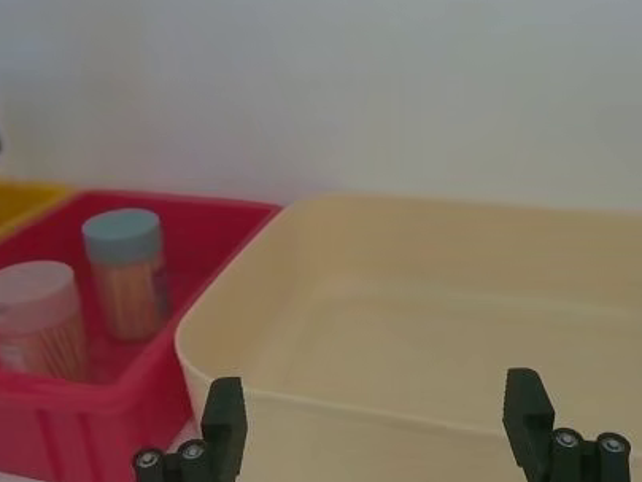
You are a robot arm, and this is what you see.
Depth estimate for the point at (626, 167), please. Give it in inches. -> 17.2 inches
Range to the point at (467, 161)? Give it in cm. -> 46.4 centimeters
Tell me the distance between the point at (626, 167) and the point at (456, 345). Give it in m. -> 0.175 meters
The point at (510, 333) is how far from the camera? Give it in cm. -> 45.0 centimeters
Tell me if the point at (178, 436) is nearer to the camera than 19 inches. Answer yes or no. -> yes
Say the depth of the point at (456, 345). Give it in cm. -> 43.7 centimeters
